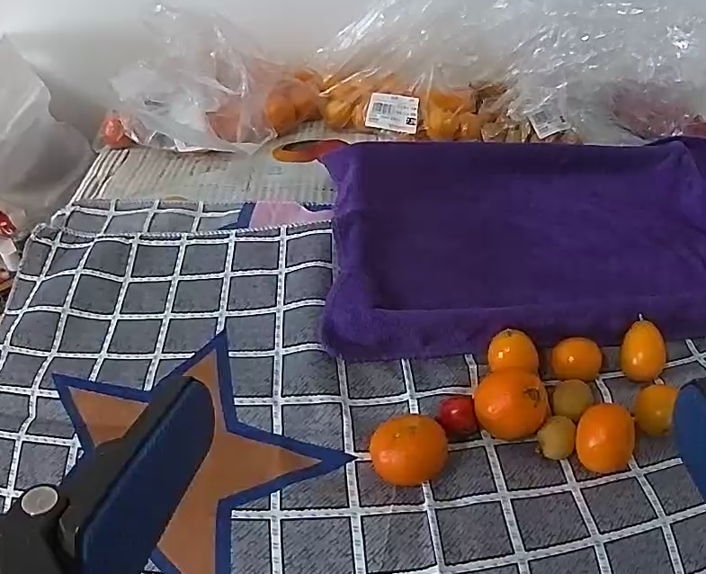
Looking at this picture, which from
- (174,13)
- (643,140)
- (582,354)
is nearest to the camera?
(582,354)

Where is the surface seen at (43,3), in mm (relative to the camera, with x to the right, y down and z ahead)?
(-409, -335, 553)

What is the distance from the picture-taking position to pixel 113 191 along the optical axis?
1.634ft

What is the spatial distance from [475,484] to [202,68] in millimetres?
368

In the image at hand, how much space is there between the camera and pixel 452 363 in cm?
35.3

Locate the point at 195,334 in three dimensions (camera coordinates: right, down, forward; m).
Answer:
(-0.111, 0.034, 0.378)

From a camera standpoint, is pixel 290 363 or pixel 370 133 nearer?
pixel 290 363

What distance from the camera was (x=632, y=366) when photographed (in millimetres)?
326

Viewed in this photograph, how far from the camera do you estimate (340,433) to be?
0.319m

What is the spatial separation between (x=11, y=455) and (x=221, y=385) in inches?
6.02

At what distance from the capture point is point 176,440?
100 millimetres

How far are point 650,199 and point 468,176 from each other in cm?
18.1

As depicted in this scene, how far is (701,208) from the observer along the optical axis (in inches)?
16.79

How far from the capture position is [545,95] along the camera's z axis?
501 millimetres

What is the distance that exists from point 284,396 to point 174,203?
0.226 meters

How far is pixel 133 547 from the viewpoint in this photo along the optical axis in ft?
0.265

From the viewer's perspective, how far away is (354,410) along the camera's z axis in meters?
0.334

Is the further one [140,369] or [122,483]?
[140,369]

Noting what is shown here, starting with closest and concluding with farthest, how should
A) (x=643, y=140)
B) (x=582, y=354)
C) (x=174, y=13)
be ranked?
(x=582, y=354), (x=174, y=13), (x=643, y=140)

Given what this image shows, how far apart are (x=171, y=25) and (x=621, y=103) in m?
0.439

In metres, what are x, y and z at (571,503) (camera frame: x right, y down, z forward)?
(0.116, 0.124, 0.276)

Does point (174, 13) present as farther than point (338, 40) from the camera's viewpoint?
No

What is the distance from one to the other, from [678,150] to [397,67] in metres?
0.301
